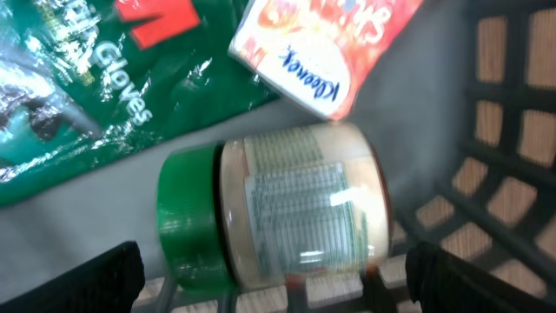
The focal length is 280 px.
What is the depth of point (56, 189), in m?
0.161
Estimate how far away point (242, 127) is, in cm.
15.7
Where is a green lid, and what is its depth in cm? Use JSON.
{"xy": [188, 227], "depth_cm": 9.7}
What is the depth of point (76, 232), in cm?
17.2
